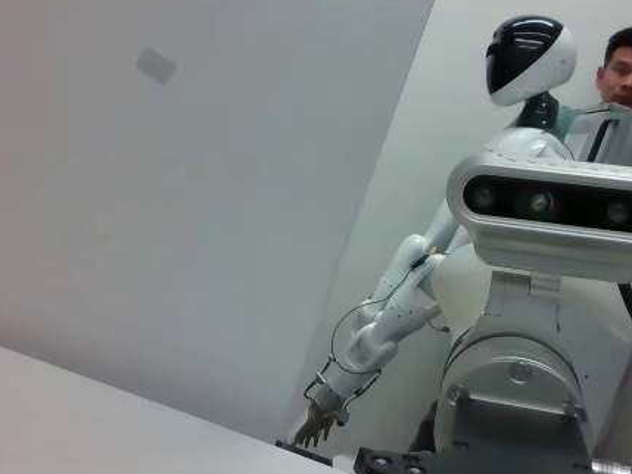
How far from the camera would you say pixel (388, 174) is? around 2465 millimeters
Is the distance from the camera to pixel (224, 460) greater than the distance to pixel (404, 122)? Reply YES or NO. NO
Determine whether pixel (299, 206) or pixel (447, 77) is closer to the camera. pixel (299, 206)
